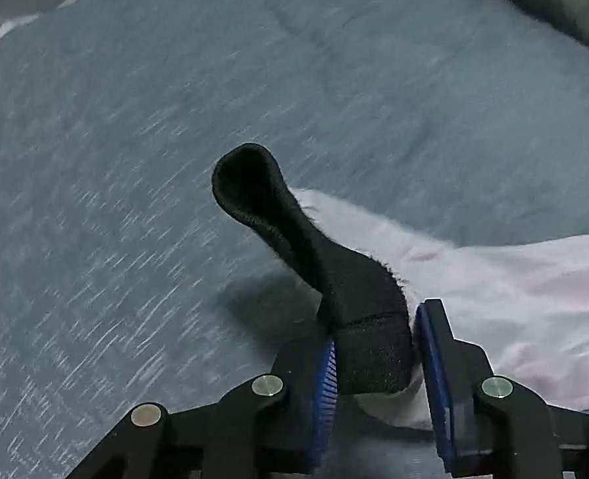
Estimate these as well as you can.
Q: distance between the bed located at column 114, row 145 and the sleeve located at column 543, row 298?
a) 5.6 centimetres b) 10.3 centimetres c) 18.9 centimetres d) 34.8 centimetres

d

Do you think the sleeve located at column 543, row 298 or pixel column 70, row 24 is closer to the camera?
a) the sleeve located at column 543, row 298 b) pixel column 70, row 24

a

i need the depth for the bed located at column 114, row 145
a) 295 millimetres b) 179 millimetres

a

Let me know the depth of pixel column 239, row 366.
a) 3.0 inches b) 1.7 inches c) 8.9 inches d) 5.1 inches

c

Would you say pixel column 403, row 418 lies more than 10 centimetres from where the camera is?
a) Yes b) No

a

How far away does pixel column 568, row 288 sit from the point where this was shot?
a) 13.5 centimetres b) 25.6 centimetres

b

